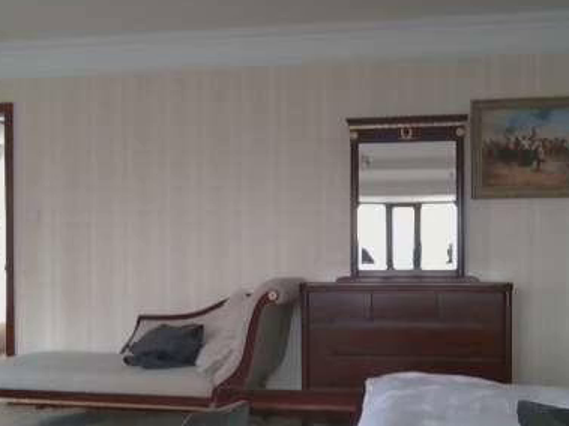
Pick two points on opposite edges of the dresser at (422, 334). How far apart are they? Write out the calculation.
Real size: about 114.4 cm
Endpoints: (303, 336), (511, 333)
Size in the image = sqrt((511 - 303)^2 + (336 - 333)^2) = 208 px
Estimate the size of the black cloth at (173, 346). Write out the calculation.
Real size: about 42.0 cm
Endpoints: (129, 346), (201, 346)
Size in the image = 201 - 129 = 72 px
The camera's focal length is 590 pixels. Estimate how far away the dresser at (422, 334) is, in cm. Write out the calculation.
Distance from the camera = focal length * real size / size in the image = 590 * 114.4 / 208 = 324.5 cm
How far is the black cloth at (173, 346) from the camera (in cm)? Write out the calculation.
Distance from the camera = focal length * real size / size in the image = 590 * 42.0 / 72 = 344.2 cm
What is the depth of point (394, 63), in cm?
370.9
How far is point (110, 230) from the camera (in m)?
3.97
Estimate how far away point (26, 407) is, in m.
3.95
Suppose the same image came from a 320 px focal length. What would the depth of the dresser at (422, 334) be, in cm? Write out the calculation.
Distance from the camera = focal length * real size / size in the image = 320 * 114.4 / 208 = 176.0 cm
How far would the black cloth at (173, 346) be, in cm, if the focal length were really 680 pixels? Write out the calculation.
Distance from the camera = focal length * real size / size in the image = 680 * 42.0 / 72 = 396.7 cm
